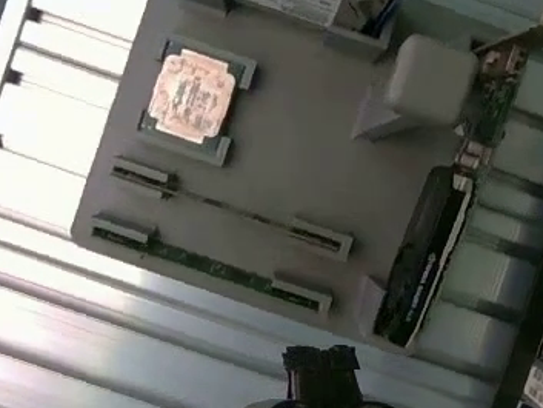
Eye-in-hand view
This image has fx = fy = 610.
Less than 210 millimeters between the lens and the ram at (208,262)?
no

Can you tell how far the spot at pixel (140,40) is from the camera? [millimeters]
359 millimeters

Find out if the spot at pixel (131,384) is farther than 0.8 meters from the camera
no

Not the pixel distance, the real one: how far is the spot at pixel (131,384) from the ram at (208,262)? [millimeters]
94 millimeters

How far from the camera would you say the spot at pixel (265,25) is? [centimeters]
35.7 centimeters

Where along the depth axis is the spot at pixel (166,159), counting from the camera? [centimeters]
36.1 centimeters

